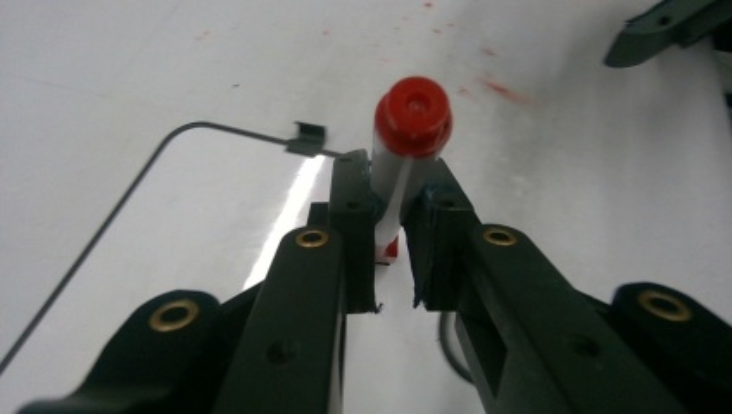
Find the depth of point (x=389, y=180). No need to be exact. It's roughly 8 centimetres from the lens.
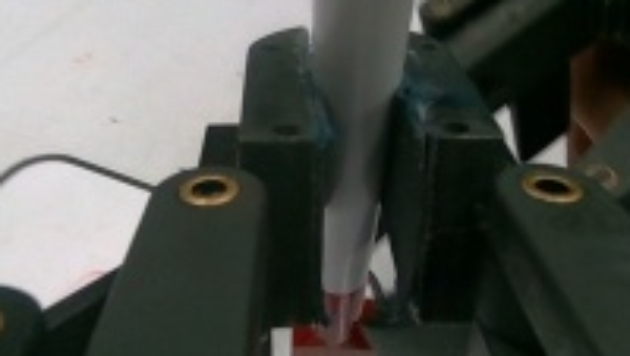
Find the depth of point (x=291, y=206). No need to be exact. It's roughly 8 centimetres from the lens.
